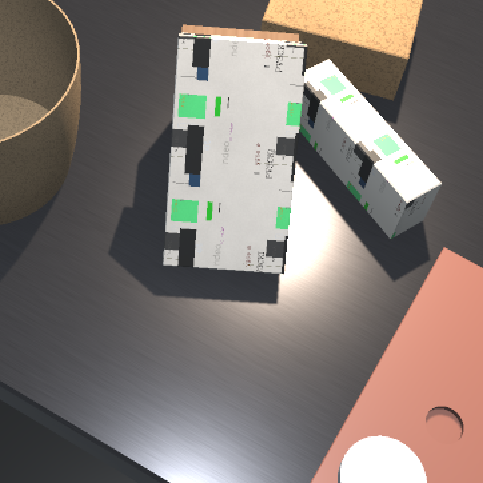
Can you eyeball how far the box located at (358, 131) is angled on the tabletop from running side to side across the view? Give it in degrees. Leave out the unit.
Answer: 56
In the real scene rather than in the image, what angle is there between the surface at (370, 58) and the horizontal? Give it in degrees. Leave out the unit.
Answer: 90
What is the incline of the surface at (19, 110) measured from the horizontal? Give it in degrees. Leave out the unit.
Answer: 0
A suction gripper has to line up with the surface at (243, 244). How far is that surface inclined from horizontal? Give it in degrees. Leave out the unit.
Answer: 47
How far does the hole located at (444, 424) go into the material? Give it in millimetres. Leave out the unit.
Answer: 4
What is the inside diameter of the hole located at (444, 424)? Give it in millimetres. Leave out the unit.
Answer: 19
